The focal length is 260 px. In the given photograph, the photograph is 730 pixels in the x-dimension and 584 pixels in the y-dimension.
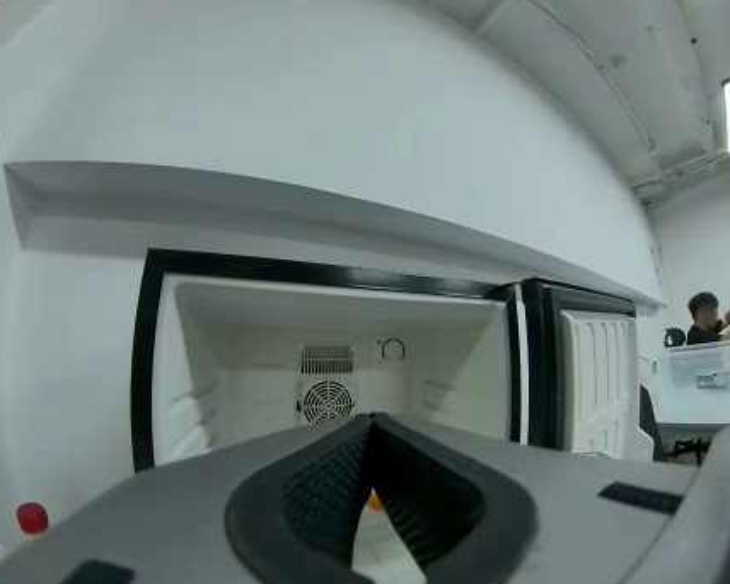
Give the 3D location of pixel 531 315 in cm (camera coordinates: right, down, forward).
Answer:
(19.3, 2.7, 26.8)

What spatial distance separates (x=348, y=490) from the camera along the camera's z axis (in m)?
0.08

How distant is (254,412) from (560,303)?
44.7 centimetres

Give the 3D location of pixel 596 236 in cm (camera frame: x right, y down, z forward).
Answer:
(130.1, -31.4, 115.0)

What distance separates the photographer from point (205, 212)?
0.53 meters

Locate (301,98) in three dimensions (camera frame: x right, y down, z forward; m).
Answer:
(-0.151, -0.460, 0.518)

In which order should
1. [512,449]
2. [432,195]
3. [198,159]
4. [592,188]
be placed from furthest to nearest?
[592,188] > [432,195] > [198,159] > [512,449]

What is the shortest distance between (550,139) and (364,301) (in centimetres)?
162.3

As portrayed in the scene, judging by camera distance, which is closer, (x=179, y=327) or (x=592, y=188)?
(x=179, y=327)

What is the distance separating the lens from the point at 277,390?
0.38 m

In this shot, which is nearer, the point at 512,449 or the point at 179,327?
the point at 512,449

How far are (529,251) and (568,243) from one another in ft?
1.12

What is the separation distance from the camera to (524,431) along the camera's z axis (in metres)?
0.25

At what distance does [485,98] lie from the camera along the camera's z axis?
903mm

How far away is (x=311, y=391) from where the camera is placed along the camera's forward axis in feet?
1.28

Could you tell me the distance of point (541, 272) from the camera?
39.38 inches

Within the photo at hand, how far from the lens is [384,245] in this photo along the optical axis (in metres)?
0.71

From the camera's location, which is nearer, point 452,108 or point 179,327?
point 179,327

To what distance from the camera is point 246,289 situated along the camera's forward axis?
212 mm

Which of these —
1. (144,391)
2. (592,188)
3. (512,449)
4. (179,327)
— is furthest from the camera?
(592,188)

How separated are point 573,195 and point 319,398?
153.8cm

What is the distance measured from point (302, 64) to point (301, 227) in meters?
0.45

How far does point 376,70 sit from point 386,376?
0.85m
